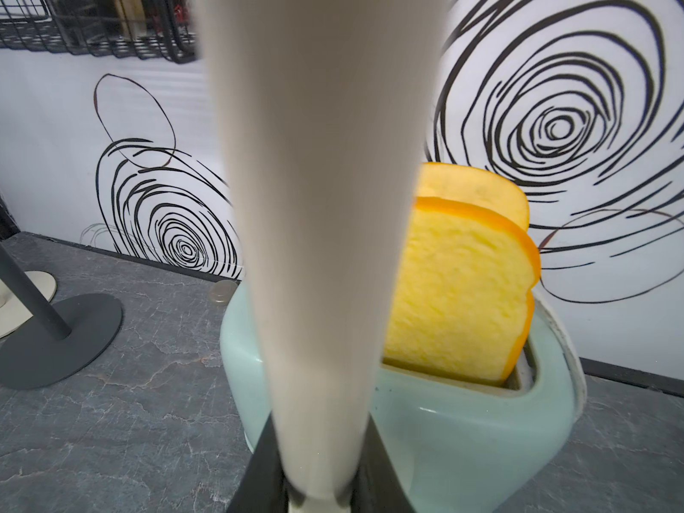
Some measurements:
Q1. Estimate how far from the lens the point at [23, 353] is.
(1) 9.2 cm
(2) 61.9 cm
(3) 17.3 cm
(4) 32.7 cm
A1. (4)

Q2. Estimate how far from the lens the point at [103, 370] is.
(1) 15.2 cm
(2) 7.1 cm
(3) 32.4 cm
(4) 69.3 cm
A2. (3)

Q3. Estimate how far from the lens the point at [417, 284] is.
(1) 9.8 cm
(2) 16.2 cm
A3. (2)

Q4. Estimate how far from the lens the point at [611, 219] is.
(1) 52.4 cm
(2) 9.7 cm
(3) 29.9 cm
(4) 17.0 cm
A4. (3)

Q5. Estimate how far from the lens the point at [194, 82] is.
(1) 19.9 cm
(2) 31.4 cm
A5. (2)

